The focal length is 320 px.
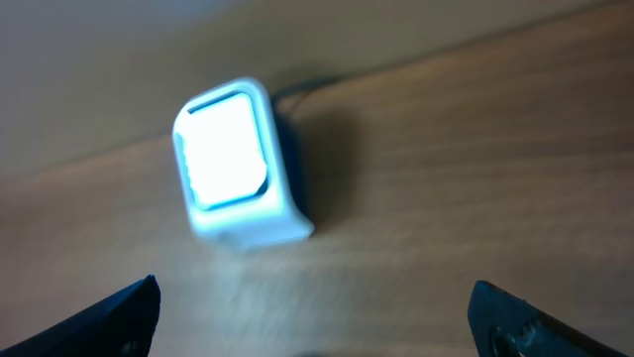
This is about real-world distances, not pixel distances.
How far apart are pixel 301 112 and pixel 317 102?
0.019 m

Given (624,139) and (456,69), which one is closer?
(624,139)

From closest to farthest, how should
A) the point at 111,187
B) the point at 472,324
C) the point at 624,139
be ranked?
the point at 472,324 → the point at 624,139 → the point at 111,187

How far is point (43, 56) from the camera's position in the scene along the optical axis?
0.276 meters

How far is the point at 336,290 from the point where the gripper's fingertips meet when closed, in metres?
0.171

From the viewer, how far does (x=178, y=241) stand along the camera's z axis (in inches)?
13.25

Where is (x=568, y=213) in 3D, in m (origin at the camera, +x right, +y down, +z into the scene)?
(0.169, 0.024, 0.211)

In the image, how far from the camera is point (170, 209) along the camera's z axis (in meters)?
0.355

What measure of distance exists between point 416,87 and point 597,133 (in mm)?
132

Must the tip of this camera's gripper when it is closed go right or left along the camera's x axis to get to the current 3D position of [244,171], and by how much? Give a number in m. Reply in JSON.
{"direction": "left", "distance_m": 0.052}

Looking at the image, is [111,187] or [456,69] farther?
[111,187]

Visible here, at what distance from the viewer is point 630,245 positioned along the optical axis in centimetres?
19.4

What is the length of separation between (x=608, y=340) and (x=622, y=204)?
8.3 cm

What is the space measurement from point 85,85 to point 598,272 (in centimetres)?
44.5

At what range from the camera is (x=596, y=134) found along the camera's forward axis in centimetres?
21.9

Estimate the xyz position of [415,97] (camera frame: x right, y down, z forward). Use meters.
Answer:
(0.089, -0.070, 0.281)

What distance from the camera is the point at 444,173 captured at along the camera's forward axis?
251mm

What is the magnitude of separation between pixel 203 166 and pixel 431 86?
203 mm

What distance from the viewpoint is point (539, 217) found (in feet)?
0.712

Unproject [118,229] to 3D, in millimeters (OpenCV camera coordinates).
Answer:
(-233, 62, 380)

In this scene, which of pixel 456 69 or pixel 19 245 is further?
pixel 19 245

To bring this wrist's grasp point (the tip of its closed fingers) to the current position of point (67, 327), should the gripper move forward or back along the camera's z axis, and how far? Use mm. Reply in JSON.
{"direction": "back", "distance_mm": 31}

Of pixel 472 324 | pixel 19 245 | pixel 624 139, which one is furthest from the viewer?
pixel 19 245

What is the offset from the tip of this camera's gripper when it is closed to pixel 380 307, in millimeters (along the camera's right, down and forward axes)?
(50, 62, 144)

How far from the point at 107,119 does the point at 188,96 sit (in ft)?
0.390

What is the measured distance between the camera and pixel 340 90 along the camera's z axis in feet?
1.033

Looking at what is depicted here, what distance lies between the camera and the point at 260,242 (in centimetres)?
28.5
